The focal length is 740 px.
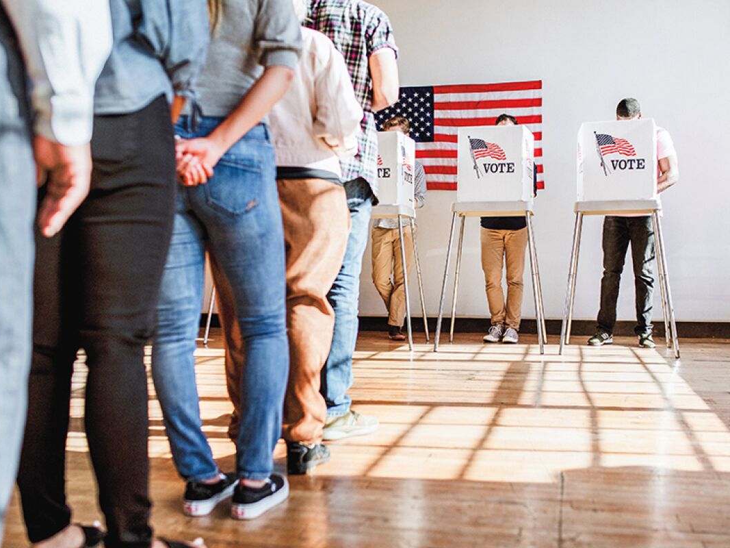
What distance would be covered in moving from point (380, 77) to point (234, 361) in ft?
2.84

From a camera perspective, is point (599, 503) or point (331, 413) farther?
point (331, 413)

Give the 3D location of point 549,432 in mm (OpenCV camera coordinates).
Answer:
(501, 429, 2000)

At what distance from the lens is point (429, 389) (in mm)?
2713

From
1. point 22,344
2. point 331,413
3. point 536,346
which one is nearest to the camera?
point 22,344

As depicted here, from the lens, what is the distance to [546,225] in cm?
527

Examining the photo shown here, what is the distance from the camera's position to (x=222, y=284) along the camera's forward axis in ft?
5.05

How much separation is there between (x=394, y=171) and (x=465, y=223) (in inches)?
66.7

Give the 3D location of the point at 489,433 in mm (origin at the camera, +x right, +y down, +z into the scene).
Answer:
(336, 431, 1994)

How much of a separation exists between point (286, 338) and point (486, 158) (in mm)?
2621

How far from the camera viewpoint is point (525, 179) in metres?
3.75

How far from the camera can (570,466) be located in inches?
65.4

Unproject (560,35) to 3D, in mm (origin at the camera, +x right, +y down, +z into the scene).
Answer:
(1390, -1689, 5243)

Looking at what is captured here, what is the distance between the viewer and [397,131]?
3.95 m

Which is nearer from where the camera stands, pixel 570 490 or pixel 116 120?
pixel 116 120

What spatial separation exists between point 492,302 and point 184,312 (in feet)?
12.1

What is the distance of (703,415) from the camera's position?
2.21 metres

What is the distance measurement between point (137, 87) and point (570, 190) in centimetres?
465

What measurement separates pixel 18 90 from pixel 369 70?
4.64 feet

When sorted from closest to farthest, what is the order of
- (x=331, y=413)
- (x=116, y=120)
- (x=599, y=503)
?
1. (x=116, y=120)
2. (x=599, y=503)
3. (x=331, y=413)

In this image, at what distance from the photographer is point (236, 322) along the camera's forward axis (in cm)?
165

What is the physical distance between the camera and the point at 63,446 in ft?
3.40

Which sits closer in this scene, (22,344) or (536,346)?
(22,344)
